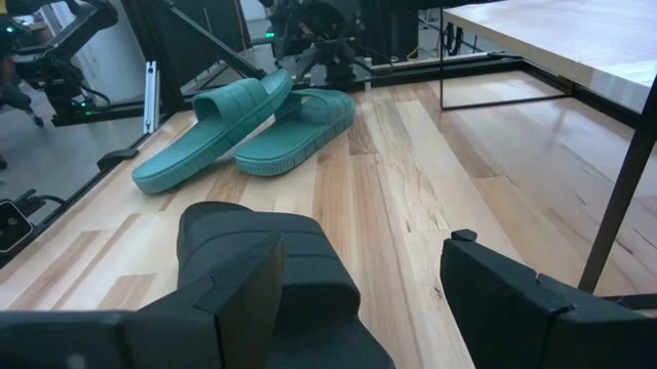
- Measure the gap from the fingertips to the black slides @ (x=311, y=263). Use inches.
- 2.9 inches
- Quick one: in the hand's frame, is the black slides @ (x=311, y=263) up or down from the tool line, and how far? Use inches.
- 1.8 inches down
